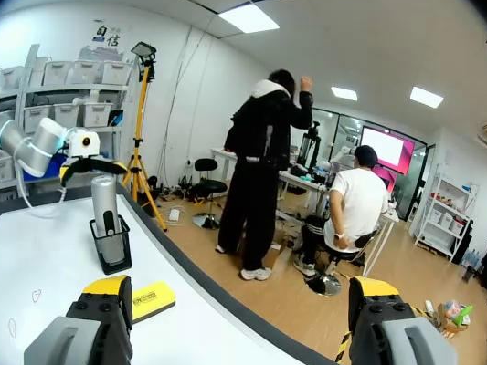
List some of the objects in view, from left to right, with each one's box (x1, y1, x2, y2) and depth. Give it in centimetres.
1. white storage bin: [84, 103, 112, 128], 129.3 cm
2. black mesh pen holder: [90, 215, 132, 275], 31.0 cm
3. white storage bin: [102, 60, 132, 85], 125.6 cm
4. yellow tripod: [122, 66, 167, 232], 170.1 cm
5. yellow whiteboard eraser: [132, 281, 175, 323], 26.6 cm
6. black swivel chair: [193, 158, 228, 229], 199.2 cm
7. black swivel chair: [305, 227, 379, 296], 146.4 cm

